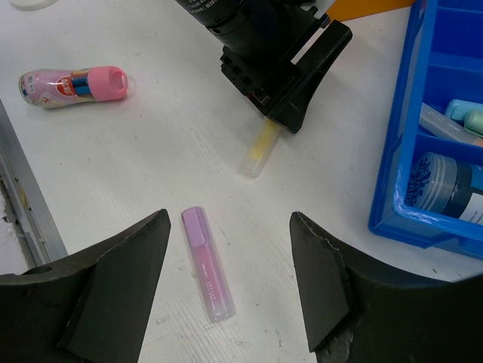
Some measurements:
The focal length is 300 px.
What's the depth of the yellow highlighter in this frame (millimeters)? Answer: around 346 mm
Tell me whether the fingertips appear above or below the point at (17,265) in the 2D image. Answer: above
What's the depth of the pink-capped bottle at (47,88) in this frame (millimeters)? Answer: around 376 mm
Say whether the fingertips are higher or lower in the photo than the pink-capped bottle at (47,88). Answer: lower
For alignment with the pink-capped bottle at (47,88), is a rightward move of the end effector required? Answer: no
